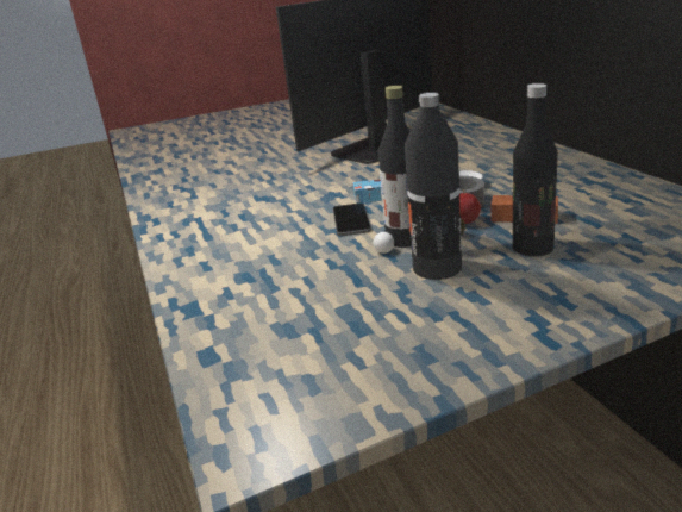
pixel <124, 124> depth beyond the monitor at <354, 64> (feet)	2
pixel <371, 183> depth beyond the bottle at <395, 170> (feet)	1
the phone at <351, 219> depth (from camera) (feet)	4
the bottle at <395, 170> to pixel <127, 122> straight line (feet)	5
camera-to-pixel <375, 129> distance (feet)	5
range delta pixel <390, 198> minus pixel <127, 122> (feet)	-4
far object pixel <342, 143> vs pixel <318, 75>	pixel <342, 143>
